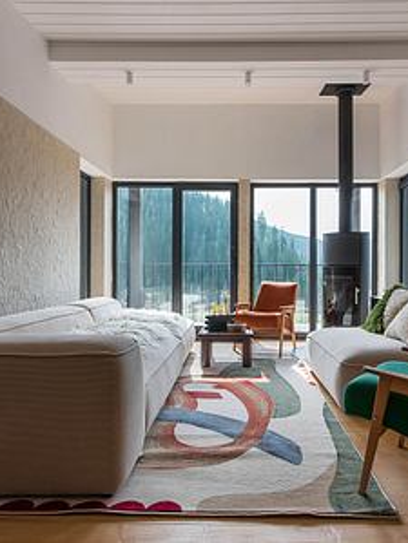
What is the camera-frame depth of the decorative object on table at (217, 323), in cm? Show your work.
Edge pixels: (204, 321), (233, 321)
Real size across the view ≈ 25.3 cm
Size in pixels = 233 − 204 = 29 px
Focal length ≈ 490 px
Distance = focal length × real size / size in pixels = 490 × 25.3 / 29 = 427.5 cm
